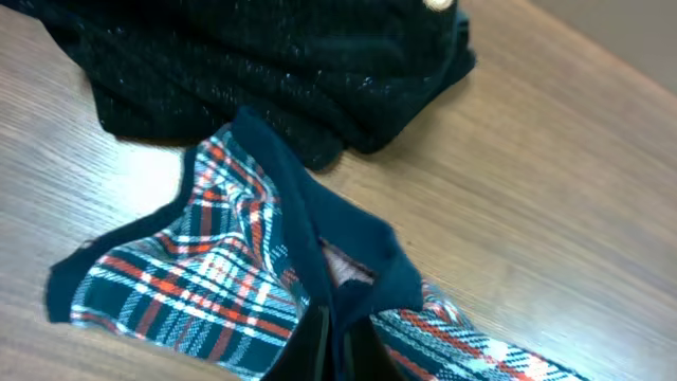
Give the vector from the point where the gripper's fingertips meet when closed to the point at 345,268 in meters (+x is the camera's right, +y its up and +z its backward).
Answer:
(0.006, -0.025, -0.169)

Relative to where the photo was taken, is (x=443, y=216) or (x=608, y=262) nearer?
(x=443, y=216)

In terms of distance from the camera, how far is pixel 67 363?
21.6cm

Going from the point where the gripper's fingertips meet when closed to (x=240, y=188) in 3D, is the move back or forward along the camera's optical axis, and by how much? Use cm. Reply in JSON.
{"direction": "forward", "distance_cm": 14.9}

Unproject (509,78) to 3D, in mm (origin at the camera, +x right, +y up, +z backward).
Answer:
(173, 115, -346)

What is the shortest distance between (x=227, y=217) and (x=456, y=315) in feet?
0.638

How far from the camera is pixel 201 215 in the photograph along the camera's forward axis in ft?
0.783

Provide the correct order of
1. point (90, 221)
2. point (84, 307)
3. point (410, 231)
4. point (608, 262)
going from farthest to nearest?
point (608, 262) > point (410, 231) > point (90, 221) > point (84, 307)

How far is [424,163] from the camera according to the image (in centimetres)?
30.4

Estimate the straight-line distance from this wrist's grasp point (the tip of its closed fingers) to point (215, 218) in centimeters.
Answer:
16.9

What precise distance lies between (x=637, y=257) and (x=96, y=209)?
48.0 centimetres

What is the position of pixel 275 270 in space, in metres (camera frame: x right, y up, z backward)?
(-0.043, -0.053, -0.231)

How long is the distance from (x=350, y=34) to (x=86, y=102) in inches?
7.87

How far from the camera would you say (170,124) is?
0.237 metres

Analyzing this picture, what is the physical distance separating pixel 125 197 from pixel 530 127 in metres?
0.363

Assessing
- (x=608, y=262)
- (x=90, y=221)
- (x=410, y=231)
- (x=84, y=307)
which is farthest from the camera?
(x=608, y=262)

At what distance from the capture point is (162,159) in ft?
0.833

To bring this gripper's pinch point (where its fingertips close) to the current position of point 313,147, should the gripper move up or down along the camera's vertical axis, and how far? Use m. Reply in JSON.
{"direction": "up", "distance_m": 0.067}

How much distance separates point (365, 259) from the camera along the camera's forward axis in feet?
0.869

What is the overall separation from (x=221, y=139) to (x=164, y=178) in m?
0.053

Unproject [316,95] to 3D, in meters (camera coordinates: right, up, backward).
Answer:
(-0.016, 0.067, -0.239)

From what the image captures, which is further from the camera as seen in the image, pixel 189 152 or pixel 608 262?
pixel 608 262

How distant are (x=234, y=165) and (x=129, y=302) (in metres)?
0.109

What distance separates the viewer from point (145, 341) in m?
0.228

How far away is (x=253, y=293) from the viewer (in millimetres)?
232

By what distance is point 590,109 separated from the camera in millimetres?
363
